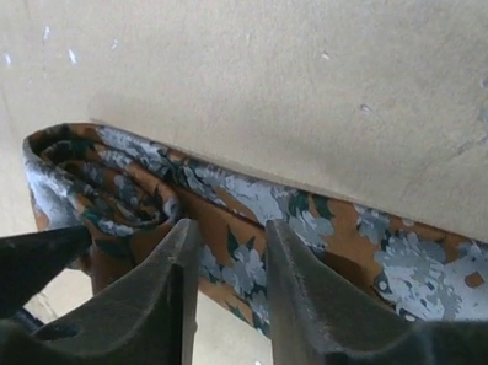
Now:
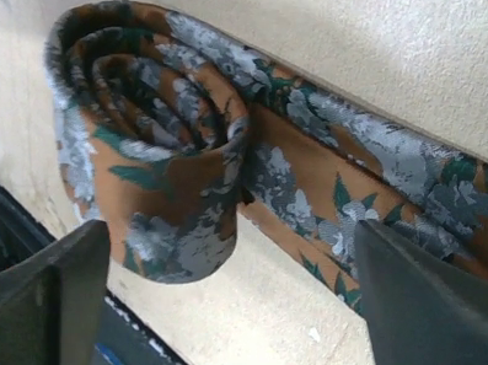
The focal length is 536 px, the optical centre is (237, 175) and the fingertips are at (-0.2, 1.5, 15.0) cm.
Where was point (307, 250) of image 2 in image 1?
[226, 296]
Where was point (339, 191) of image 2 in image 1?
[231, 240]
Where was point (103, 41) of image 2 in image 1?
[59, 151]
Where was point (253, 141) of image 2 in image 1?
[182, 214]
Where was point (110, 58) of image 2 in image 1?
[66, 163]
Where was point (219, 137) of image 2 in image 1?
[161, 213]
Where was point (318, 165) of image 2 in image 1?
[215, 223]
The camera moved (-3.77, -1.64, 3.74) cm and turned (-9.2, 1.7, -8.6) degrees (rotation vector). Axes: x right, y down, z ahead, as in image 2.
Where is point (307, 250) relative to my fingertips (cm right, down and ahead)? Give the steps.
Same point in image 1: (226, 296)
Lens distortion: small
With the camera's turn undone = (226, 296) rotated by (9.2, -1.7, 8.6) degrees = (199, 204)
Shift in x = 199 - 307 = -108 px
Pixels from centre = 199 - 237 = -38 px
Depth = (focal length * move right - pixels from centre * move ahead) / shift = (536 * (-3.77) - (-38) * 3.74) / (-108) = (-2020.72 - (-142.12)) / (-108) = -1878.6 / (-108) = 17.4 cm
Right of the camera = (x - centre x) * depth / focal length = (307 - 237) * 17.4 / 536 = 2.3 cm
Down from the camera = (y - centre y) * depth / focal length = (250 - 175) * 17.4 / 536 = 2.4 cm
From the fingertips = (right, down, depth) - fingertips = (2.3, 2.4, 17.4) - (-0.2, 1.5, 15.0) = (2.5, 0.9, 2.4) cm
Between the fingers? no
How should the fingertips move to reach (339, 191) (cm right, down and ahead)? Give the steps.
Same point in image 1: (231, 240)
Lens distortion: small
With the camera's turn undone = (231, 240) rotated by (9.2, -1.7, 8.6) degrees = (212, 151)
Shift in x = 212 - 339 = -127 px
Pixels from centre = 212 - 237 = -25 px
Depth = (focal length * move right - pixels from centre * move ahead) / shift = (536 * (-3.77) - (-25) * 3.74) / (-127) = (-2020.72 - (-93.5)) / (-127) = -1927.22 / (-127) = 15.2 cm
Right of the camera = (x - centre x) * depth / focal length = (339 - 237) * 15.2 / 536 = 2.9 cm
Down from the camera = (y - centre y) * depth / focal length = (191 - 175) * 15.2 / 536 = 0.5 cm
From the fingertips = (right, down, depth) - fingertips = (2.9, 0.5, 15.2) - (-0.2, 1.5, 15.0) = (3.1, -1.0, 0.2) cm
Between the fingers? maybe
